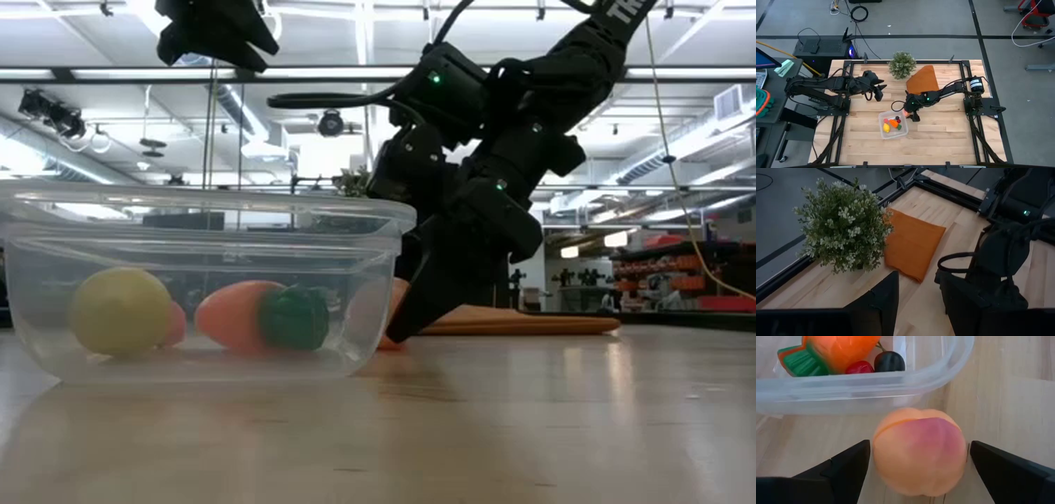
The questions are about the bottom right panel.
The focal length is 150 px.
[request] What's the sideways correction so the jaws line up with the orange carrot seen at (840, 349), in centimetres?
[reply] Roughly 6 cm left for the orange carrot seen at (840, 349).
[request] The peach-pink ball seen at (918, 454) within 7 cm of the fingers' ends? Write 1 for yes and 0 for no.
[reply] 1
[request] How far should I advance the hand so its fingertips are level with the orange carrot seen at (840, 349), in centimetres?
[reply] I'd say 2 cm.
